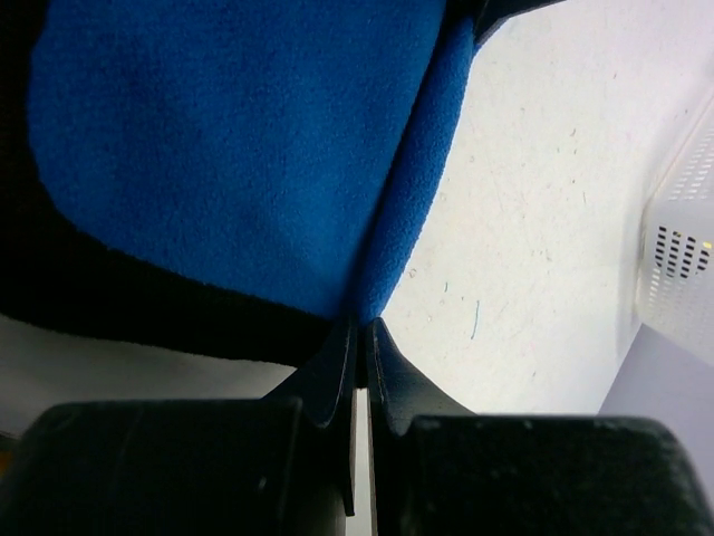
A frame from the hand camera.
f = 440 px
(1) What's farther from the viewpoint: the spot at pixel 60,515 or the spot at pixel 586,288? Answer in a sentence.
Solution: Between the spot at pixel 586,288 and the spot at pixel 60,515, the one that lies farther from the camera is the spot at pixel 586,288.
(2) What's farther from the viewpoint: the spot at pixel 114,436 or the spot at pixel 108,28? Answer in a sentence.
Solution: Between the spot at pixel 108,28 and the spot at pixel 114,436, the one that lies farther from the camera is the spot at pixel 108,28.
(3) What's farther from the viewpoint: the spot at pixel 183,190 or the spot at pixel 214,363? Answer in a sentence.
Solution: Between the spot at pixel 214,363 and the spot at pixel 183,190, the one that lies farther from the camera is the spot at pixel 214,363.
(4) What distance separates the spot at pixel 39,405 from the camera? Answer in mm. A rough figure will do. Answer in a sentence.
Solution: The spot at pixel 39,405 is at a depth of 104 mm.
